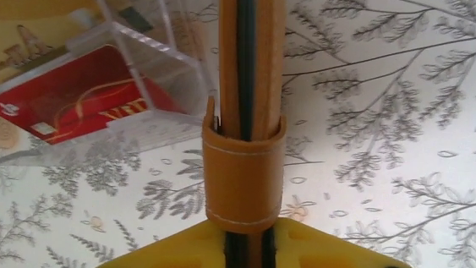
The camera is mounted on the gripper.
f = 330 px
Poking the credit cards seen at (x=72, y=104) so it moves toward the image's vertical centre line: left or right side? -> left
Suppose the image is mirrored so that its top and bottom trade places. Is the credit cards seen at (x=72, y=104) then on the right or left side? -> left
